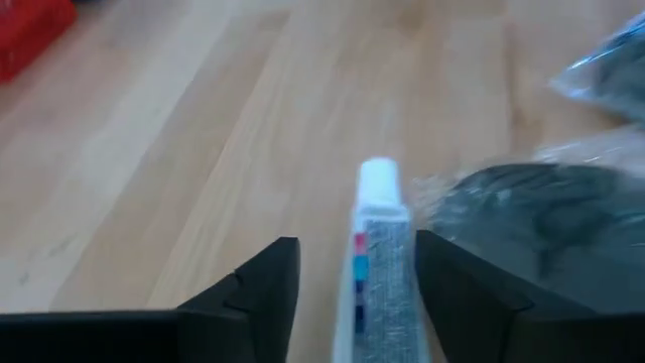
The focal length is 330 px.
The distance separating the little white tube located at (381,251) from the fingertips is 1.0 cm.
